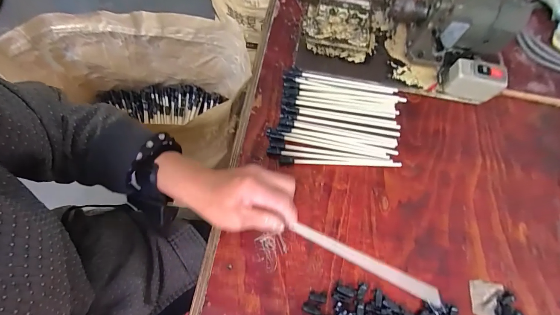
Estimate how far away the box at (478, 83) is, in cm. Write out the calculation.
Edges: (442, 83), (507, 83)
Actual span ≈ 11.5 cm
Span in the image = 507 - 442 = 65 px
Focal length ≈ 280 px
Depth = focal length · actual span / span in the image = 280 · 11.5 / 65 = 49.5 cm
